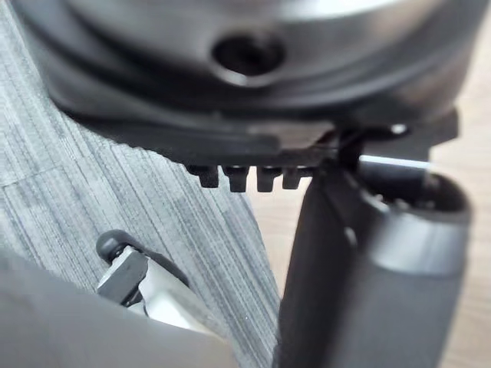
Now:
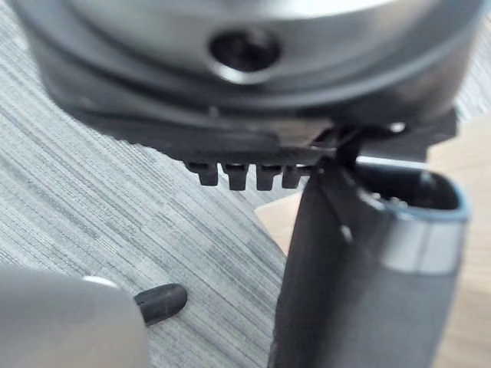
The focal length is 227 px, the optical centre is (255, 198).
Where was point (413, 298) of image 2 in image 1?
moved
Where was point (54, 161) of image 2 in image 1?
hidden
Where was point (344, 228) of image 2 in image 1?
on the gripper
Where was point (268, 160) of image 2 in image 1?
on the gripper
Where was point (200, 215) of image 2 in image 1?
hidden
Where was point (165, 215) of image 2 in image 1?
hidden
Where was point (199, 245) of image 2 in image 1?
[165, 187]
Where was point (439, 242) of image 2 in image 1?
moved
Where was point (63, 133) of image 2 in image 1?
hidden
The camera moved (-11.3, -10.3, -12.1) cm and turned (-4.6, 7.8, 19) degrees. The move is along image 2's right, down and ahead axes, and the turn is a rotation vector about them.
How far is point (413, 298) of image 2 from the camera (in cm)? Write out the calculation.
Match in image 1: it moved, so can't triangulate
Depth: about 4.2 cm
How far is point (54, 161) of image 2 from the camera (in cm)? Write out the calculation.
Match in image 1: hidden, so can't triangulate
Depth: about 45.7 cm
